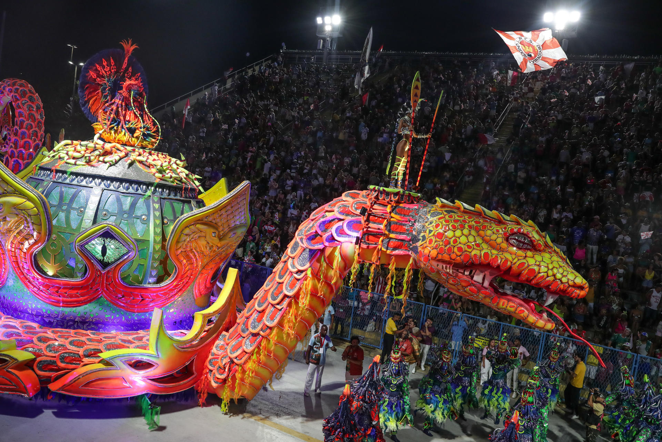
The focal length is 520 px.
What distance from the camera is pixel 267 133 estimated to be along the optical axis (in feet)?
56.5

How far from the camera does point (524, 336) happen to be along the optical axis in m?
10.0

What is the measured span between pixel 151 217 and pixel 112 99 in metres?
1.67

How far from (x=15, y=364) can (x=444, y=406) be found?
5.11 metres

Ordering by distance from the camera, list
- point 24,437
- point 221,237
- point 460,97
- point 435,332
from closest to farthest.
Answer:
1. point 24,437
2. point 221,237
3. point 435,332
4. point 460,97

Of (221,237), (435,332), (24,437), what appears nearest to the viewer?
(24,437)

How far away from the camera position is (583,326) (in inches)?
416

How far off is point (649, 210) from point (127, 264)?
10854 millimetres

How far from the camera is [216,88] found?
20.4m

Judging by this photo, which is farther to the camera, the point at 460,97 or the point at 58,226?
the point at 460,97

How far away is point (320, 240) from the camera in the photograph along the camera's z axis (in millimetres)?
5812

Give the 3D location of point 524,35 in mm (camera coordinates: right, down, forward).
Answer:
(5262, -5028, 14180)

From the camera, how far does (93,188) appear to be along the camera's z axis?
20.4 feet

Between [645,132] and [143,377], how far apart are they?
1308 cm

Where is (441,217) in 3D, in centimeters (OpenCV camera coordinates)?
(110, -4, 521)

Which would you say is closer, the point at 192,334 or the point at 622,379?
the point at 192,334

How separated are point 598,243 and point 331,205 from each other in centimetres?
790

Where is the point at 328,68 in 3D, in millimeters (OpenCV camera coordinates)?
(-93, -6328, 21688)

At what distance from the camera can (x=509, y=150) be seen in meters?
14.5

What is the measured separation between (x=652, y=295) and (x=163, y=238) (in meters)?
9.14

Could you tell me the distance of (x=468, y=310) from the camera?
1097 centimetres

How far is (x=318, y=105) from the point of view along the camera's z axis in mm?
18891
